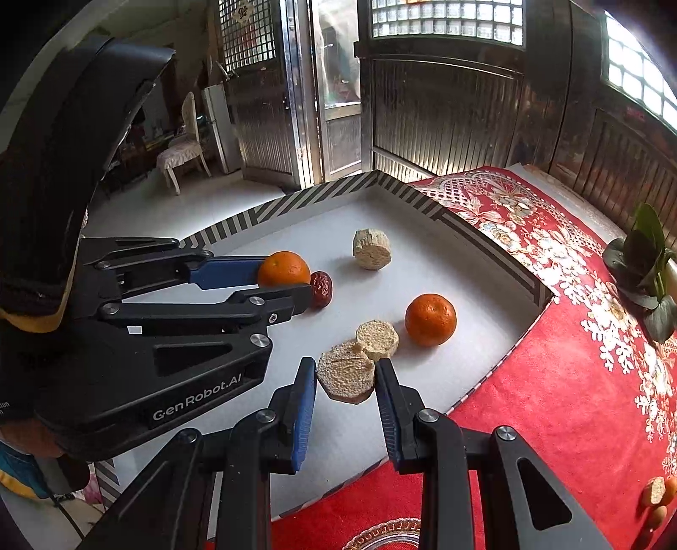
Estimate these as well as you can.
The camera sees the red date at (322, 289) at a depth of 0.182 metres.
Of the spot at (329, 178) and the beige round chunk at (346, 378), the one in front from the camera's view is the beige round chunk at (346, 378).
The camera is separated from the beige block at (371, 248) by 0.193 metres.
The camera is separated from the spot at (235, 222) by 0.219 metres.
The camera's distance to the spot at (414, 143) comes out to 0.794 metres.
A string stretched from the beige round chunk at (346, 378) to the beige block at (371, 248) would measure 0.113 metres.
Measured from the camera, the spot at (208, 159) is 2.357 metres away.
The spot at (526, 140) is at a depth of 0.426 metres.
